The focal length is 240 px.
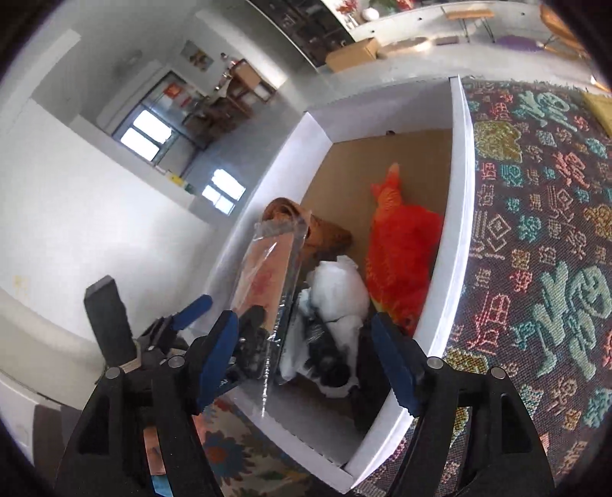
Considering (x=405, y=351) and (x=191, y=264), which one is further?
(x=191, y=264)

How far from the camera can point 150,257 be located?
5.607 feet

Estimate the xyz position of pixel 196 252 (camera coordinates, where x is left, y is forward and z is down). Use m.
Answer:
(0.976, 2.022, -0.004)

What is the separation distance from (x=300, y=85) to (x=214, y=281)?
3.364 m

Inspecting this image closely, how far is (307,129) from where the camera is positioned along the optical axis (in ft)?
1.233

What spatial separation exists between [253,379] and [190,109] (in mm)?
5199

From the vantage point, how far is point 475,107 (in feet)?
0.826

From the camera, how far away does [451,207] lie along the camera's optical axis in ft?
0.426

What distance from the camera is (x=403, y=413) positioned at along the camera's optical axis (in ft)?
0.329

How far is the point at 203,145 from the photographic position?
403.7 cm

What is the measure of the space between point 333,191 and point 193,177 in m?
3.929

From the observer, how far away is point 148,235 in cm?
165.2

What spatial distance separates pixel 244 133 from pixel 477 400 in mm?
3677

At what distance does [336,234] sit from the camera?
11.47 inches

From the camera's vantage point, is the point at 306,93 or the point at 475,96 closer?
the point at 475,96

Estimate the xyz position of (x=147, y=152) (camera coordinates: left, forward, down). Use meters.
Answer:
(2.906, 3.424, -1.878)

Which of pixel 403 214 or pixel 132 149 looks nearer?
pixel 403 214

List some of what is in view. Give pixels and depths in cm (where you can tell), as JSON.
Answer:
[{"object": "patterned cloth", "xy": [535, 229]}, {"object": "orange plush fish", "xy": [405, 244], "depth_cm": 19.1}]
